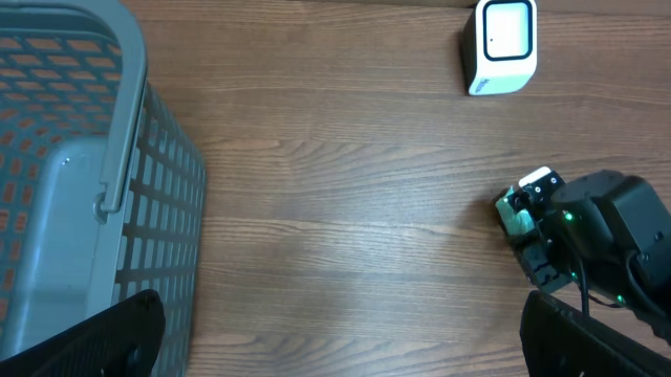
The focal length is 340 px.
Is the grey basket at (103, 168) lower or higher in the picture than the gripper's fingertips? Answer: higher
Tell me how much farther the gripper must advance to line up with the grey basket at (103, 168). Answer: 5in
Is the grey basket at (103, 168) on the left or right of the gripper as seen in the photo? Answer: left
